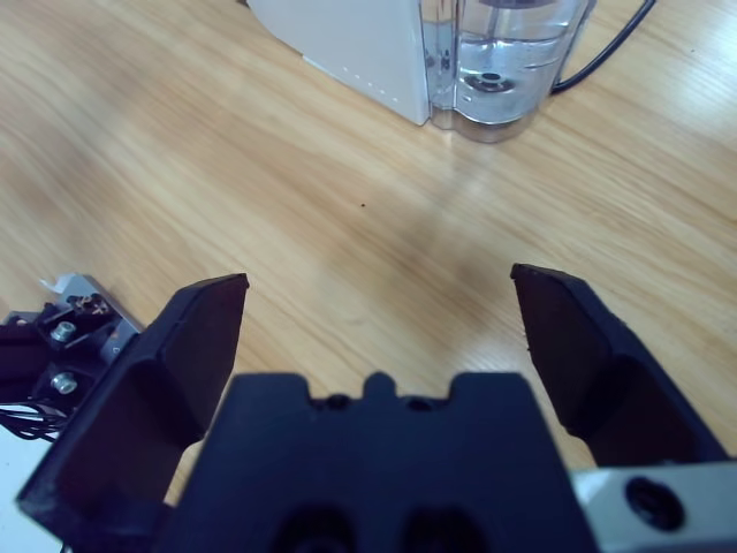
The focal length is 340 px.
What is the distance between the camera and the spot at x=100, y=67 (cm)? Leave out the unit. 33.7
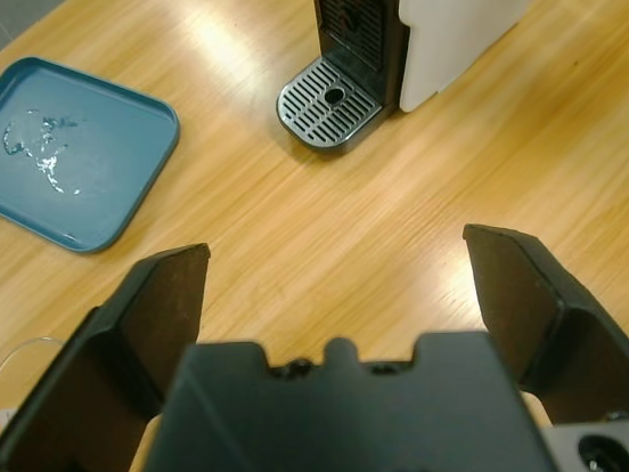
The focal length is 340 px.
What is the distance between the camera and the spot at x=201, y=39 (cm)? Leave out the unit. 40.3
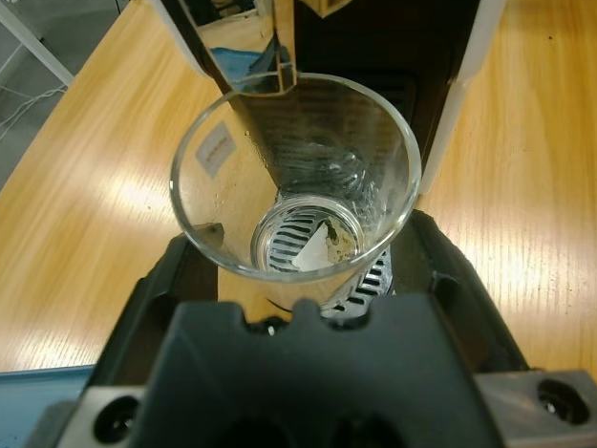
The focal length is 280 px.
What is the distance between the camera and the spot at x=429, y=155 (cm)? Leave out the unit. 14.2
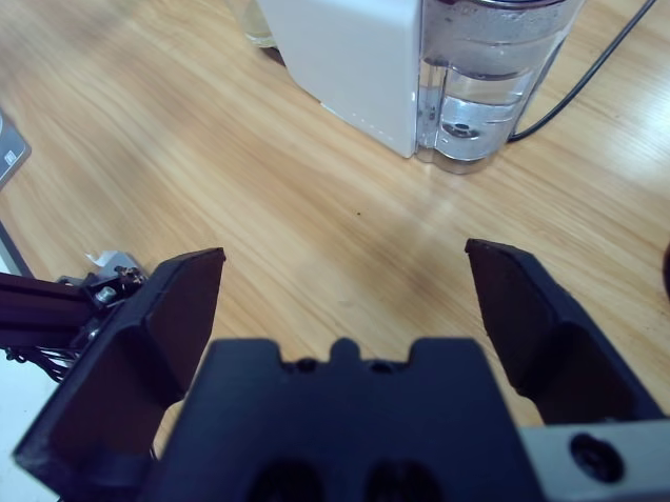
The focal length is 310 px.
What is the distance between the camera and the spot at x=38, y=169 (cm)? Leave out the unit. 43.9
